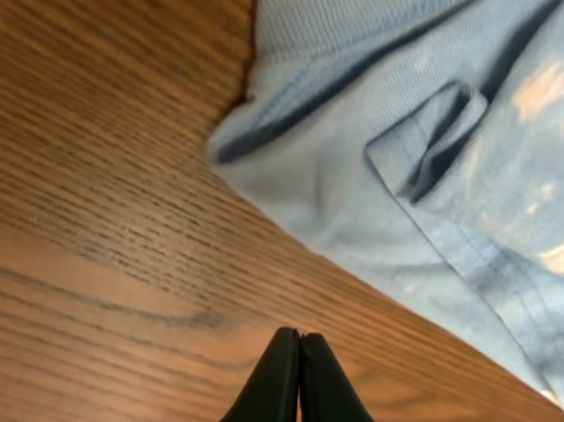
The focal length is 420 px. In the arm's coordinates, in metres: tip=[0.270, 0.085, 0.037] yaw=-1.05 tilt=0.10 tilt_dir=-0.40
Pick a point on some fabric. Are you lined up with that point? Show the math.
Fabric: at (463, 139)
Going straight down, the gripper lands at: (288, 246)
Offset right in the image ≈ 0.055 m
Offset up in the image ≈ 0.038 m
Image right, in the arm's axes = (cos(yaw), sin(yaw)) = (cos(-1.05), sin(-1.05)) = (0.498, -0.867)
Image up, in the arm's axes = (-sin(yaw), cos(yaw)) = (0.867, 0.498)
Move = offset right × image right + offset up × image up = 0.055 × (0.498, -0.867) + 0.038 × (0.867, 0.498) = (0.060, -0.029) m
Goal = tip + move = (0.270, 0.085) + (0.060, -0.029) = (0.330, 0.056) m
Distance to move = √(0.060² + (-0.029)²) = 0.067 m
Lined up (within 0.02 m)? 0.067 ≥ 0.02, so no
